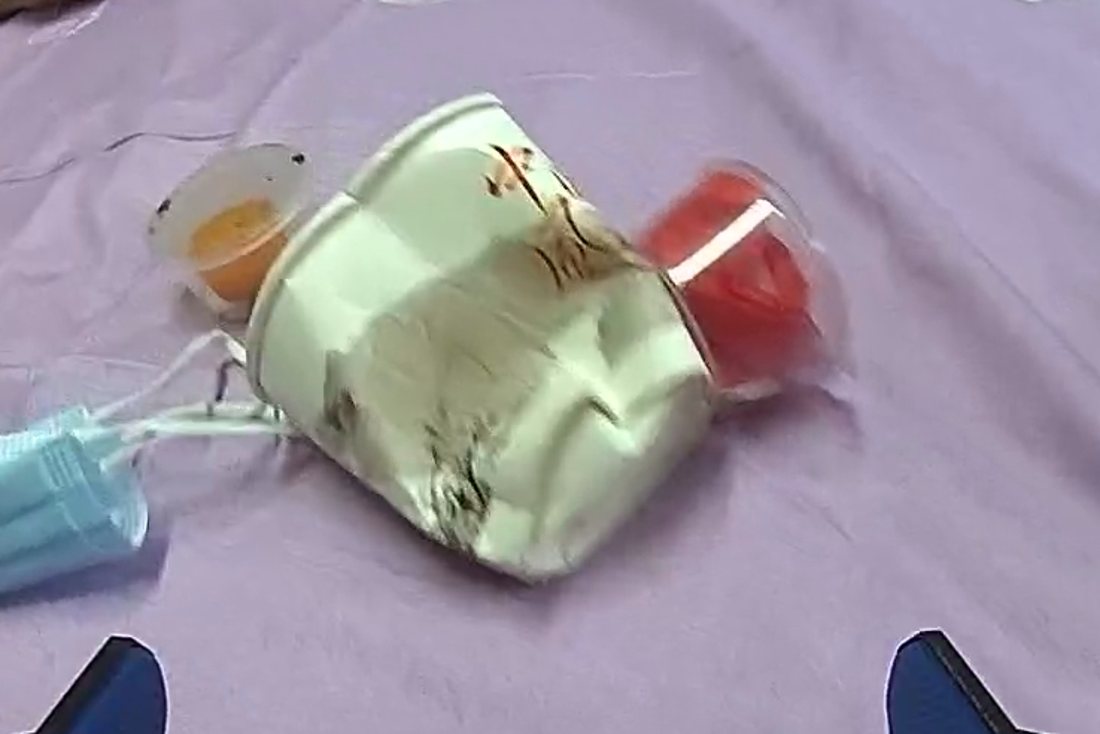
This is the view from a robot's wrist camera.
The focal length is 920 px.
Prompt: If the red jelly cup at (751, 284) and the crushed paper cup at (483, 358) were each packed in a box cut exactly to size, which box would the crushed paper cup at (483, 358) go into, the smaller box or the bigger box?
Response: The bigger box

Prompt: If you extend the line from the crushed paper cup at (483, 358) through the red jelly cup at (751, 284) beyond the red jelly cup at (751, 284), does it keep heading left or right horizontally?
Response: Right

